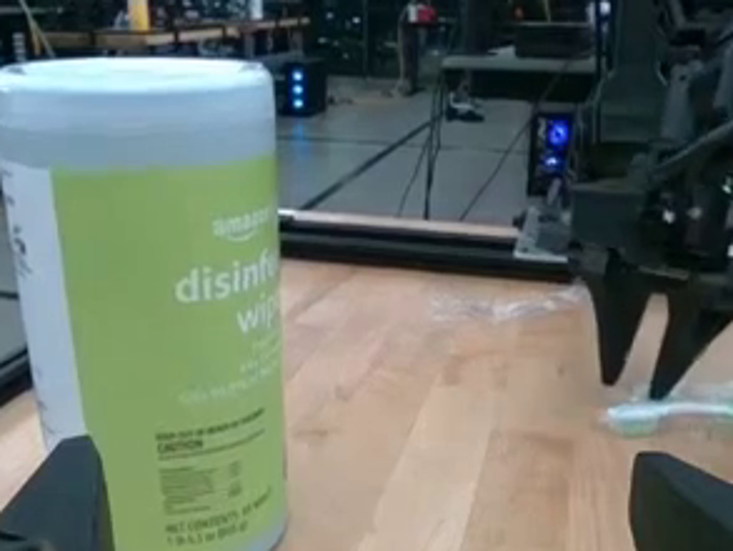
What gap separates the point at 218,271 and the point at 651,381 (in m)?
0.306

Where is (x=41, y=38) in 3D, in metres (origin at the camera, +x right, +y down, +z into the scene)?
(-1.477, -1.069, 3.820)

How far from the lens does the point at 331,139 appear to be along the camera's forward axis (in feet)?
16.421

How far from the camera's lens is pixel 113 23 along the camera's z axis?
185.20 inches

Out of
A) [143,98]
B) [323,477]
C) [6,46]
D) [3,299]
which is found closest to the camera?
[143,98]

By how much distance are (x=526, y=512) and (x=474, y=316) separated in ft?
0.878

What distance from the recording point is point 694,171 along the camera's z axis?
43.5 cm

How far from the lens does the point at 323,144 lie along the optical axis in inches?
196.64

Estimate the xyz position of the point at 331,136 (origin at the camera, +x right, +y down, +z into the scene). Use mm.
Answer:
(-209, -840, 5050)

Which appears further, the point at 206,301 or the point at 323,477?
the point at 323,477

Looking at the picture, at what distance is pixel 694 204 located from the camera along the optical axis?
17.54 inches

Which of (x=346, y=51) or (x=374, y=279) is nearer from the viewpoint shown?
(x=374, y=279)

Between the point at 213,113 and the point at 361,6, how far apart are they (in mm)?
4901

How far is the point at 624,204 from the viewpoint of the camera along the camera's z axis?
1.446 feet

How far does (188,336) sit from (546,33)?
1.180m

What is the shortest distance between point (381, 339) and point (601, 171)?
233 mm

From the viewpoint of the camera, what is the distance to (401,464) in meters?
0.443

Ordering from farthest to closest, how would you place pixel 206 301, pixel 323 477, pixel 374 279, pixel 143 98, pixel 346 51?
pixel 346 51 → pixel 374 279 → pixel 323 477 → pixel 206 301 → pixel 143 98

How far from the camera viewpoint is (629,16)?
0.652 metres

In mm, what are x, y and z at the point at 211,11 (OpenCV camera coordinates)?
(-918, -1560, 4981)

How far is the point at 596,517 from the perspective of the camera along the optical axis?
0.393 meters

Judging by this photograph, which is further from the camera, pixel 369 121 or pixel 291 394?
pixel 369 121

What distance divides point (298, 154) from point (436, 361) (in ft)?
14.415
